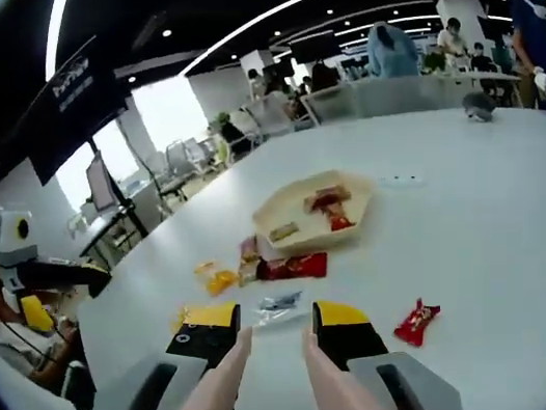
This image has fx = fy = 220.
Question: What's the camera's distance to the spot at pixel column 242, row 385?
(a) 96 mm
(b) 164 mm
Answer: b

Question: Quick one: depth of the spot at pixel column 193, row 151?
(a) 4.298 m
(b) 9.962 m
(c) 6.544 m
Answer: a

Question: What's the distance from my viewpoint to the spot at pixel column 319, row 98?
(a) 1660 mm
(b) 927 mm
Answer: a

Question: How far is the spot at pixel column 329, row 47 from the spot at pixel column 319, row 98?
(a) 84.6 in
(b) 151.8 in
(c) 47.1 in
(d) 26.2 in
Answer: c

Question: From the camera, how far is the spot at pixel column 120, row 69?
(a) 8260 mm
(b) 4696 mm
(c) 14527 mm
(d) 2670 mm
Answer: d

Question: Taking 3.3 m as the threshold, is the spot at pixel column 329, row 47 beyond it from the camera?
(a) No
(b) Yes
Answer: a

